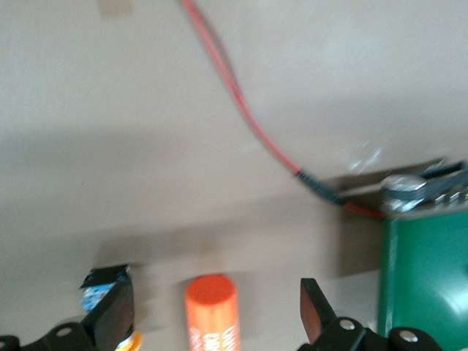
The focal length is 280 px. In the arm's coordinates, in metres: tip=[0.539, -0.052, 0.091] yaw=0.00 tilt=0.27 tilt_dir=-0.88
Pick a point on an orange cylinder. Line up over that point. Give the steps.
Orange cylinder: pixel (212, 308)
Going straight down, the gripper lands at: (205, 215)
Offset right in the picture ≈ -0.001 m
Offset up in the picture ≈ -0.067 m
Picture right, in the arm's axes = (cos(yaw), sin(yaw)) = (cos(0.00), sin(0.00)) = (1.000, 0.000)
Picture up, in the arm's axes = (-sin(yaw), cos(yaw)) = (0.000, 1.000)
Move = offset right × picture right + offset up × picture up = -0.001 × (1.000, 0.000) + (-0.067) × (0.000, 1.000) = (-0.001, -0.067) m
New position = tip + move = (0.539, -0.052) + (-0.001, -0.067) = (0.538, -0.119) m
Distance to move = √((-0.001)² + (-0.067)²) = 0.067 m
Already lined up (within 0.02 m)? 0.067 ≥ 0.02, so no
